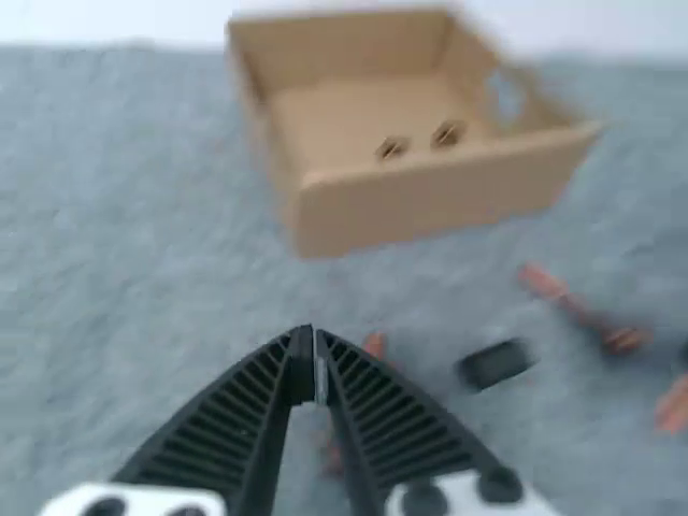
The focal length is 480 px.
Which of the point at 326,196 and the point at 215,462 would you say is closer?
the point at 215,462

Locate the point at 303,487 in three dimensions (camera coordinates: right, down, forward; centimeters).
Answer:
(-1.7, 10.1, 21.5)

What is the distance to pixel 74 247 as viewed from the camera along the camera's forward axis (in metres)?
0.29

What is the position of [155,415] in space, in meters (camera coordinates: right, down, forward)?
(-0.088, 0.074, 0.229)

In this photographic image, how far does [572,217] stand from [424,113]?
0.15 meters

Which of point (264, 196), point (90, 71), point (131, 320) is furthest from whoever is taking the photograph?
point (90, 71)

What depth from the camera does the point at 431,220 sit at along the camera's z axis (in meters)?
0.31

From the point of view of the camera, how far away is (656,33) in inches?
19.88

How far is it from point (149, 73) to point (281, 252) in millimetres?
225

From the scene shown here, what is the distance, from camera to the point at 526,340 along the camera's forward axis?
0.27 m

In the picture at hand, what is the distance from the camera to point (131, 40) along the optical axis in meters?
0.44

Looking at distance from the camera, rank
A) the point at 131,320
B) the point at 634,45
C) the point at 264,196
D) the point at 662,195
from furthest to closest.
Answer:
the point at 634,45, the point at 662,195, the point at 264,196, the point at 131,320

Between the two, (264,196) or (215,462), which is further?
(264,196)

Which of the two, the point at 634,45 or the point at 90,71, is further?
the point at 634,45

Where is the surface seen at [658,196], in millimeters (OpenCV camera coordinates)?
(237, -46, 366)

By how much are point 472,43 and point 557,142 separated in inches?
5.85

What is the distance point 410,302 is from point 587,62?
0.38 m

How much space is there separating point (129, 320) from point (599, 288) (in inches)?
10.87

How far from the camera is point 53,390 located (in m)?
0.23

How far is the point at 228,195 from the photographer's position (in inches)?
12.83

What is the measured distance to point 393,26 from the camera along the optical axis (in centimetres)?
40.0

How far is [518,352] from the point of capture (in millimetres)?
250

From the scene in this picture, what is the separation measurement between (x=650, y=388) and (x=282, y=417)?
23.8 cm
